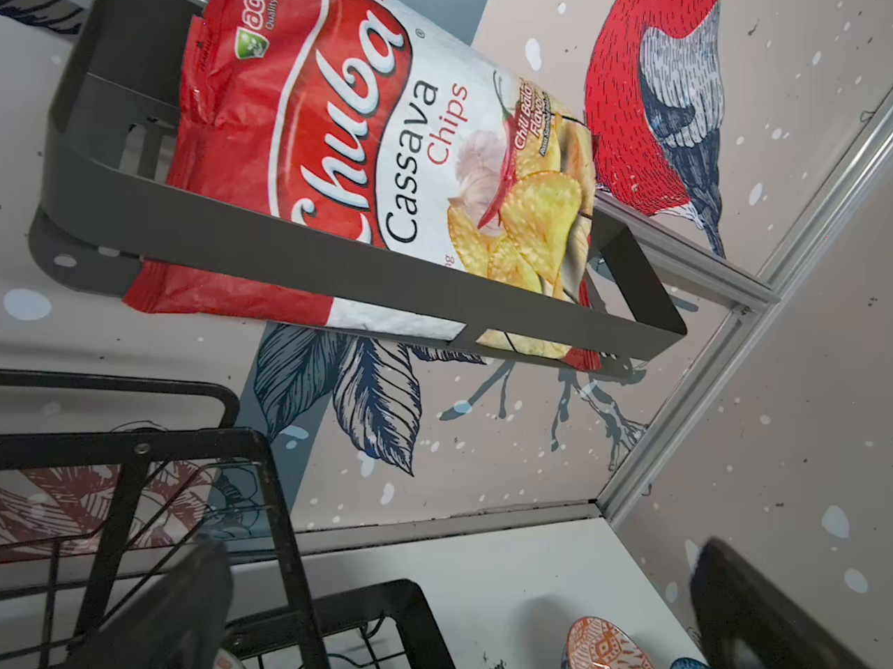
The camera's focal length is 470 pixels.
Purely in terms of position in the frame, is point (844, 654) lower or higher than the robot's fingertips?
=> lower
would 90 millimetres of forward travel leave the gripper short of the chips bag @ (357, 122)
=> yep
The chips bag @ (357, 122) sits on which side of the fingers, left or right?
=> left
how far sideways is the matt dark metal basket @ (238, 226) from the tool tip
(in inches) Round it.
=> 3 inches to the left
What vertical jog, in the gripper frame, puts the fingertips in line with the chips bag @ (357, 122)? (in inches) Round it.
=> 2 inches up
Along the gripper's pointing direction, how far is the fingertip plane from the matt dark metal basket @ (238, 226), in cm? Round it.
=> roughly 11 centimetres
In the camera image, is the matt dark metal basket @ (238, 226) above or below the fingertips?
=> above
